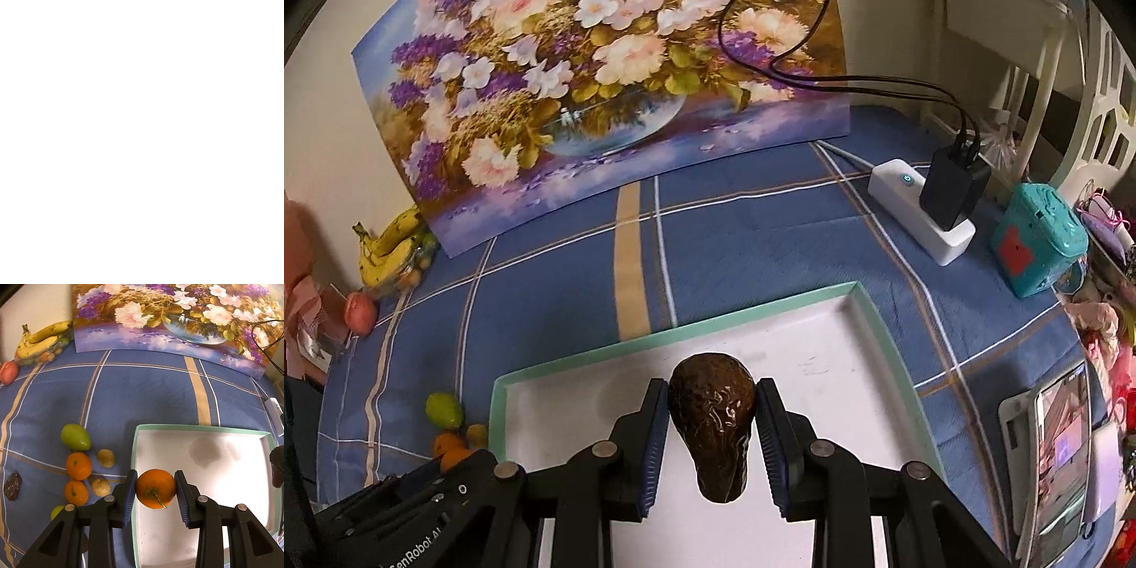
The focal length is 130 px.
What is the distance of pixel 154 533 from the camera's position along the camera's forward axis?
0.462 feet

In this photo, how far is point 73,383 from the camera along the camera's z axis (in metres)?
0.24

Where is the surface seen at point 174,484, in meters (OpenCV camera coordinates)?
(0.025, 0.045, 0.094)

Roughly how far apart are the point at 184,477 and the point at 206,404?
0.616 feet

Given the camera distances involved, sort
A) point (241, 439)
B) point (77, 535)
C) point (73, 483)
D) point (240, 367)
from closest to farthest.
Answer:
1. point (77, 535)
2. point (73, 483)
3. point (241, 439)
4. point (240, 367)

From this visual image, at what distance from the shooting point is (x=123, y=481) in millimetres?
175

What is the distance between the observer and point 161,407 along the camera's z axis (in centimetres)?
22.6

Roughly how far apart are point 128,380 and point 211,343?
242mm

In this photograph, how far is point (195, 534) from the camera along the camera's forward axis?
13.9 centimetres

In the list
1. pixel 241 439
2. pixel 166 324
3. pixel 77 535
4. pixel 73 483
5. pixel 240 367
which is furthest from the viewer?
pixel 240 367

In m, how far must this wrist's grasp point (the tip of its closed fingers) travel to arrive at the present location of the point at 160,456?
0.07

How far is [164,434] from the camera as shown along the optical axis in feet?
0.65

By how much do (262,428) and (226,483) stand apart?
191 millimetres

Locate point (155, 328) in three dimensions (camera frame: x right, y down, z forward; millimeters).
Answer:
(25, -235, 256)

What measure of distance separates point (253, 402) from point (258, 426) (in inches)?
2.96

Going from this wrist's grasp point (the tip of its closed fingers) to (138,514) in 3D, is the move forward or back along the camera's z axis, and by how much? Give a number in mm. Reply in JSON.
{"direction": "forward", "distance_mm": 25}

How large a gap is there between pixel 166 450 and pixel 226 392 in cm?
20.6

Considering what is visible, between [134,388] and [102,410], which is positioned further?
[134,388]

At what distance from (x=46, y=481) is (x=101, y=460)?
0.357ft

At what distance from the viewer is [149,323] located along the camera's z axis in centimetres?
24.7

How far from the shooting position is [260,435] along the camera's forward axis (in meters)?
0.20

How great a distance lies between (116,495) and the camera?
0.08 m

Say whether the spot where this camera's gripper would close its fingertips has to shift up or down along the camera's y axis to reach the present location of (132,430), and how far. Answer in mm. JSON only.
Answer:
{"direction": "up", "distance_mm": 39}

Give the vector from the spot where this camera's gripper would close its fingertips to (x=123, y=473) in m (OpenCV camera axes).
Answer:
(-0.038, 0.021, 0.053)

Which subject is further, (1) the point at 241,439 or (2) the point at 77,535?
(1) the point at 241,439

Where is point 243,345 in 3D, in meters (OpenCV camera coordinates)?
(0.271, -0.236, 0.244)
